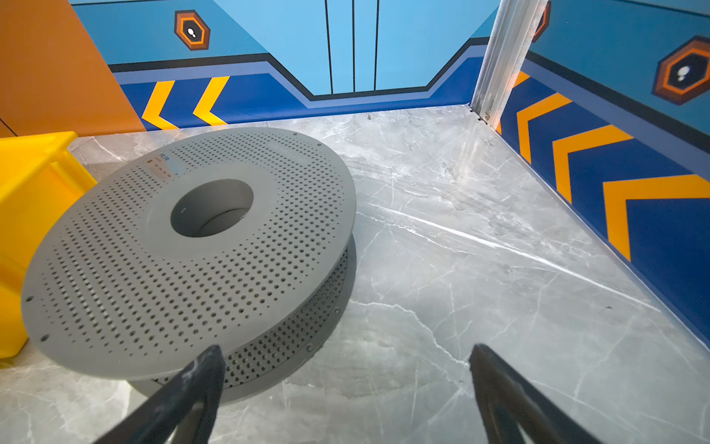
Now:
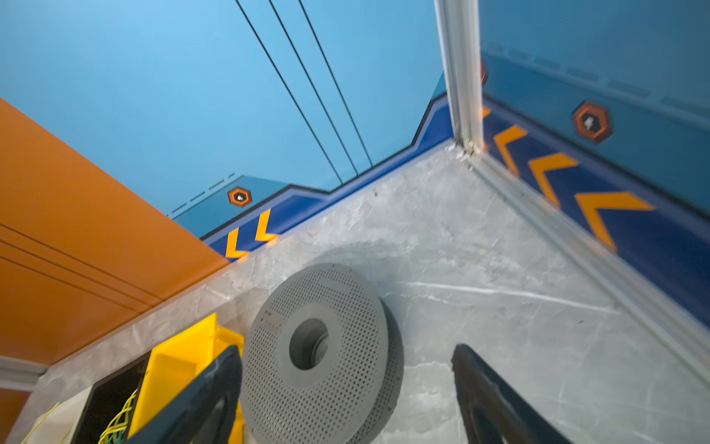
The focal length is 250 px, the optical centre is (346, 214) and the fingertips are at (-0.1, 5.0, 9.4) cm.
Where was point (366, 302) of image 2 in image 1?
[330, 180]
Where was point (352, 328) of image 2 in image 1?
[297, 203]
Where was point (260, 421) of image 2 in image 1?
[54, 289]
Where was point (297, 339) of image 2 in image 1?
[195, 201]
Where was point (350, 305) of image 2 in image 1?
[304, 177]
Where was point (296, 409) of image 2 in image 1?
[139, 284]
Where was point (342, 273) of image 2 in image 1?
[306, 144]
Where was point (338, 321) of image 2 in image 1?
[276, 190]
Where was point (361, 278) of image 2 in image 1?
[332, 155]
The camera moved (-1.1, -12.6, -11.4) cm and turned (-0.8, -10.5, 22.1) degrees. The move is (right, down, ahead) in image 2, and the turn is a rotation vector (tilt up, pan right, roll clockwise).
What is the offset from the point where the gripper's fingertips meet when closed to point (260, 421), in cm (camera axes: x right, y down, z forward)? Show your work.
Match in image 1: (54, 289)
Lens distortion: small
Corrected for the turn = (54, 289) rotated by (0.8, 10.5, -22.1) degrees = (183, 354)
Disparity in x = 183 - 260 = -77 px
Pixels from centre = 183 - 346 = -163 px
Depth = (focal length * move right - pixels from centre * move ahead) / disparity = (250 * (-1.1) - (-163) * (-11.4)) / (-77) = (-275 - 1858.2) / (-77) = -2133.2 / (-77) = 27.7 cm
Right of the camera: about -9.6 cm
Down from the camera: about 21.6 cm
Offset = (right, down, depth) - fingertips = (-9.6, 21.6, 27.7) - (-0.1, 5.0, 9.4) = (-9.5, 16.6, 18.3) cm
Between the fingers? no
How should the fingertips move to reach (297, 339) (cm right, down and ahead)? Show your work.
Match in image 1: (195, 201)
Lens distortion: small, but non-square pixels can throw off triangulation
Depth by eye: about 32.6 cm
Right of the camera: about -6.4 cm
Down from the camera: about 15.3 cm
Offset = (right, down, depth) - fingertips = (-6.4, 15.3, 32.6) - (-0.1, 5.0, 9.4) = (-6.3, 10.3, 23.2) cm
Between the fingers? no
